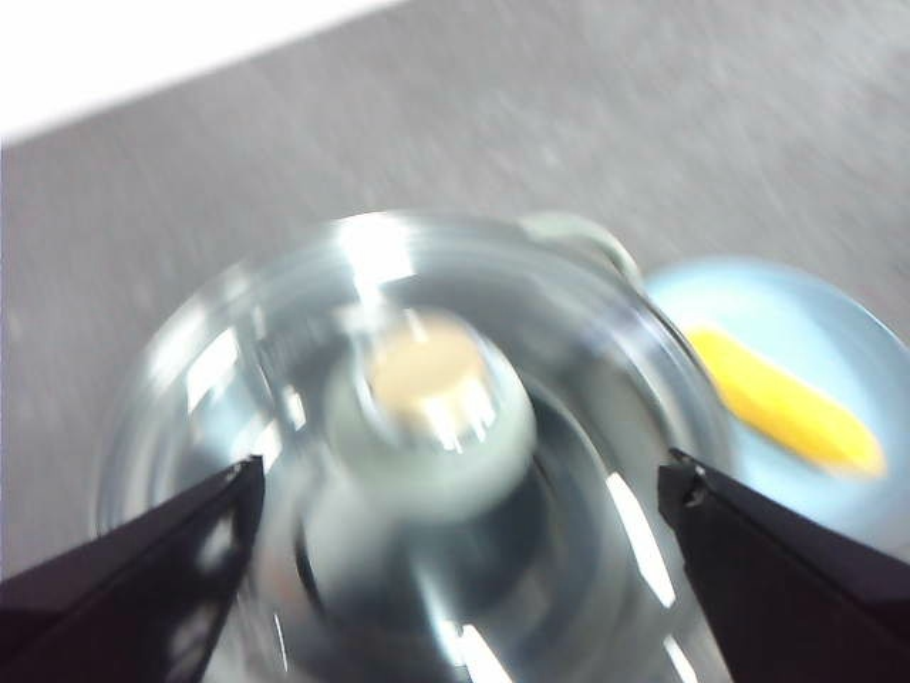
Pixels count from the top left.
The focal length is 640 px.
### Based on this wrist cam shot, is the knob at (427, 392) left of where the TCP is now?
yes

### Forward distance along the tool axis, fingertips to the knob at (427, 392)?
7.4 centimetres in the pointing direction.

